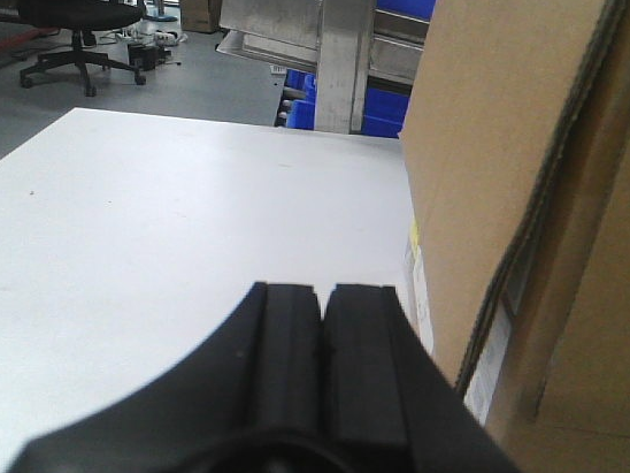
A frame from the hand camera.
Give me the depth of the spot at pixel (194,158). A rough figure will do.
0.65 m.
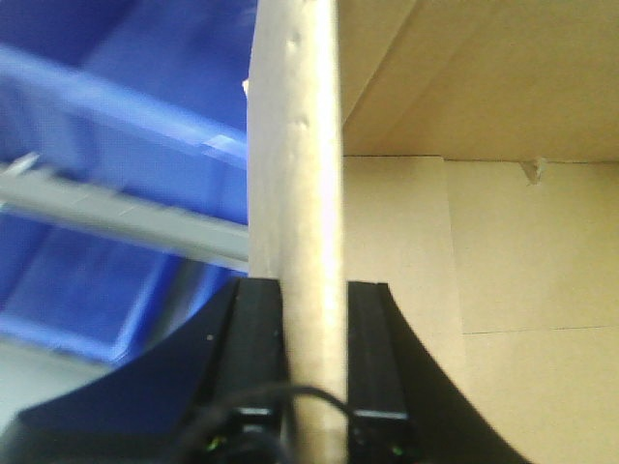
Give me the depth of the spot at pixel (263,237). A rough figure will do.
0.13 m.
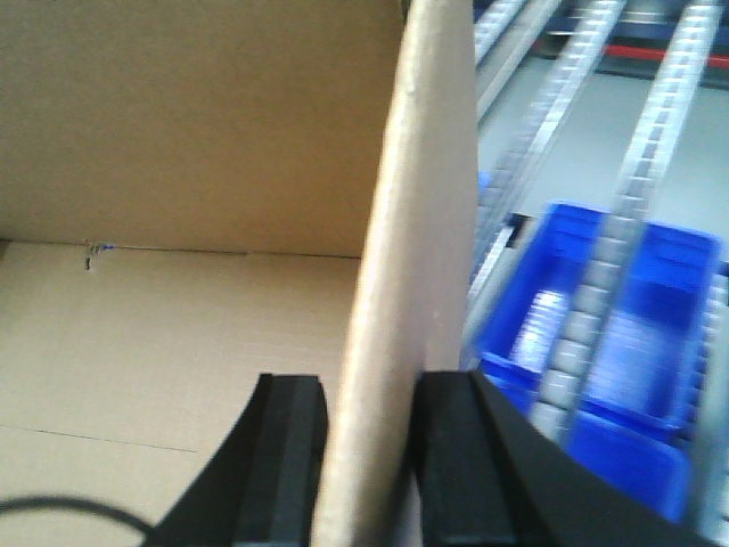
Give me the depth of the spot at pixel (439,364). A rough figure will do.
0.15 m.
